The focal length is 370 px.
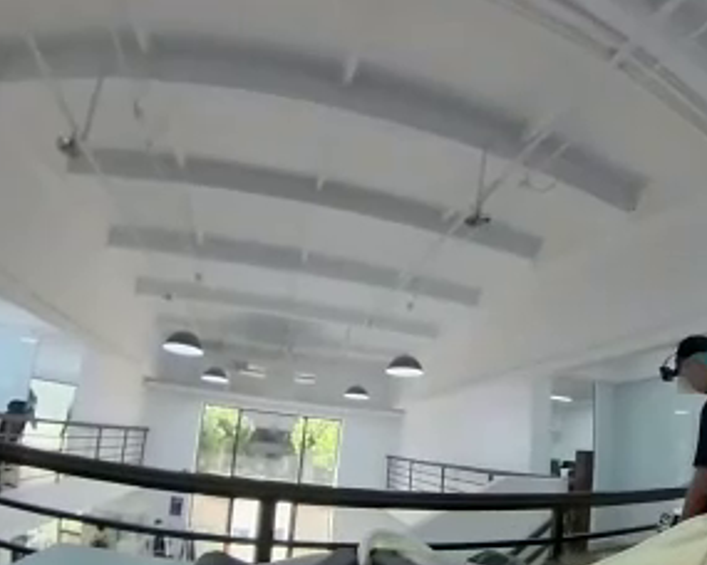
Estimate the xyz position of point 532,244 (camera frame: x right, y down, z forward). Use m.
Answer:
(2.222, -0.543, 4.548)

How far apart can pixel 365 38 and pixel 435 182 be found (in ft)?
5.632

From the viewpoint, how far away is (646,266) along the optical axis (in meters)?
3.390

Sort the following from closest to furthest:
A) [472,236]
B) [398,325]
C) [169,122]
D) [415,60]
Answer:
[415,60]
[169,122]
[472,236]
[398,325]

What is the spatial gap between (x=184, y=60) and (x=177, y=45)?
127 millimetres

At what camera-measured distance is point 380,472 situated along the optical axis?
21.959ft

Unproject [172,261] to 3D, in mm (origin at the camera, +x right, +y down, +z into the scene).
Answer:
(-2870, -413, 5786)

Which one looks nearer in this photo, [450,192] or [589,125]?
[589,125]

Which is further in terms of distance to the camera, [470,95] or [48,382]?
[48,382]

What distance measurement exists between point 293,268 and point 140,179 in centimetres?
236.2

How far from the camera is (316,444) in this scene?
6.563m

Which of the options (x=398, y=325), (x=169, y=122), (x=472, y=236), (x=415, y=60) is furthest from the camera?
(x=398, y=325)

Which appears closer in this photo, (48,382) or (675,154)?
(675,154)

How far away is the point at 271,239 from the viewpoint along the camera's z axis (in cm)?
530.2

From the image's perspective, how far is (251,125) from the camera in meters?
3.429

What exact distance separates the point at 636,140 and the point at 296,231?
388.9 centimetres

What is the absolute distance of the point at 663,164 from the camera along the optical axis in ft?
9.507

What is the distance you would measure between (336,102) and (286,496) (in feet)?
8.662

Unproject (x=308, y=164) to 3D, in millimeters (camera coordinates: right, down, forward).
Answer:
(-451, -1213, 3895)

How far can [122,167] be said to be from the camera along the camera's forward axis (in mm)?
3799

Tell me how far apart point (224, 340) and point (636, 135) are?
6.642 metres

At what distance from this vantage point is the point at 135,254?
18.439 feet

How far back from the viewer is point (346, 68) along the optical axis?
269.2 cm
